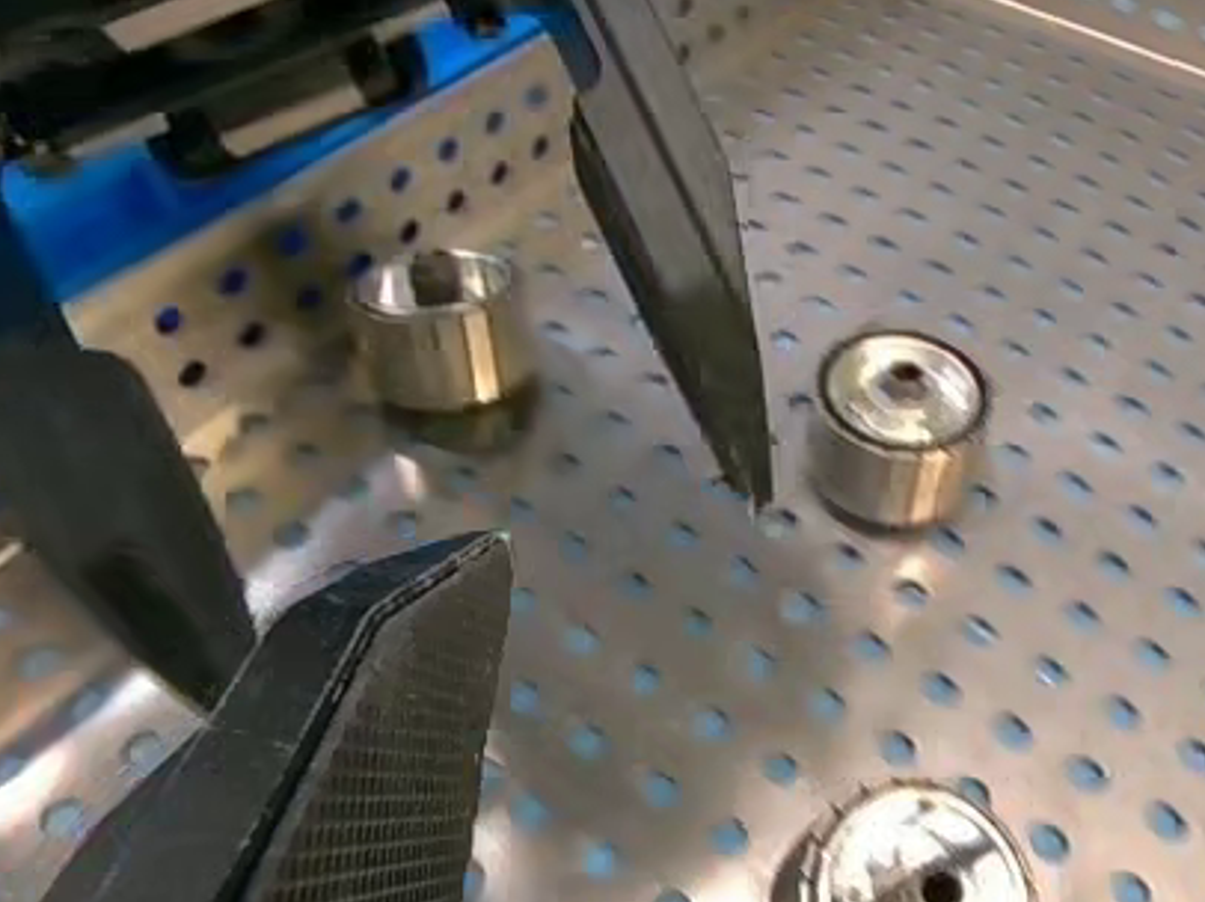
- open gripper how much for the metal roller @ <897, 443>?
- 33 mm
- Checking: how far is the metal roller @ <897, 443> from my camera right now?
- 223 mm
